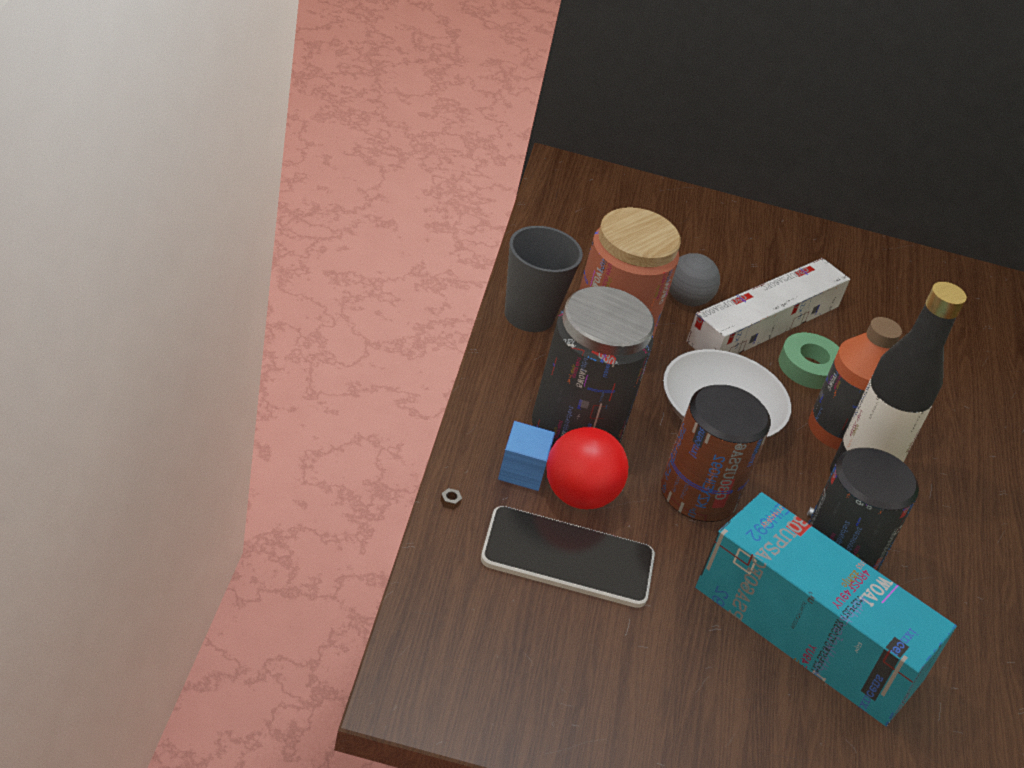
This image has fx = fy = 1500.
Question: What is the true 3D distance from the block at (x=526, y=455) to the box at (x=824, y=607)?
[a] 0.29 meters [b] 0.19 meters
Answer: [a]

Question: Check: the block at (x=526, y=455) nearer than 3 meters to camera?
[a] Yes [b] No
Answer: [a]

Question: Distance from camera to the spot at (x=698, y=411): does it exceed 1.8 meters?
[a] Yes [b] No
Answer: [b]

